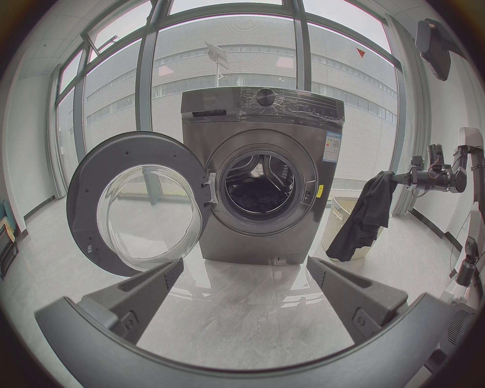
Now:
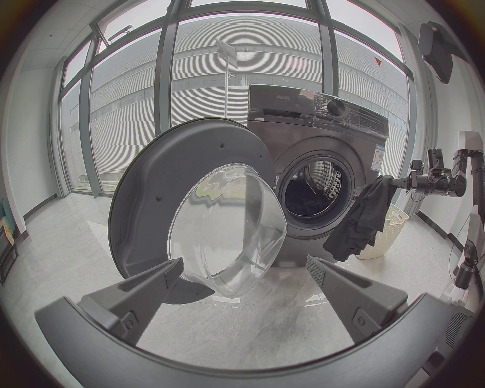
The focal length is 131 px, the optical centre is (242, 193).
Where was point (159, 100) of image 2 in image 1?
[139, 106]
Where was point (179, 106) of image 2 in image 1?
[159, 110]
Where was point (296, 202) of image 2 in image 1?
[252, 199]
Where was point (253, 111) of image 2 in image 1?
[185, 115]
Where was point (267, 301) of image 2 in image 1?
[219, 295]
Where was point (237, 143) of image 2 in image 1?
[142, 149]
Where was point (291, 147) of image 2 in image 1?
[223, 144]
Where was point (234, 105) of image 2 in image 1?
hidden
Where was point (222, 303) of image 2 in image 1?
[178, 292]
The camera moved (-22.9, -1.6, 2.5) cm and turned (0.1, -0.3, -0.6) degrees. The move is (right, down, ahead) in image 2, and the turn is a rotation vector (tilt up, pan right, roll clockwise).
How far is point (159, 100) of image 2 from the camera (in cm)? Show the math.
Match in image 1: (139, 106)
Lens distortion: too large to triangulate
Depth by eye ≈ 85.9 cm
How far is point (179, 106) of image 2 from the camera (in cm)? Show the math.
Match in image 1: (159, 110)
Lens distortion: too large to triangulate
Depth by eye ≈ 103.3 cm
